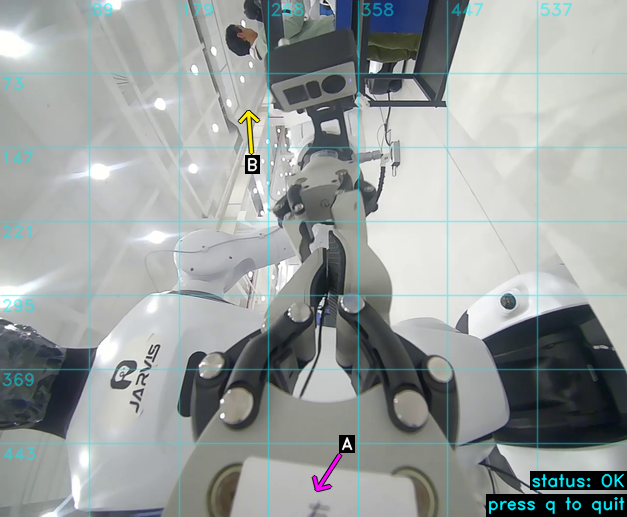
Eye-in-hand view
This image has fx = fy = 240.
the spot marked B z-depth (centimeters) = 656
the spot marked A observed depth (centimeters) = 4
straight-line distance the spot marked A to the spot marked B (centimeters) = 785
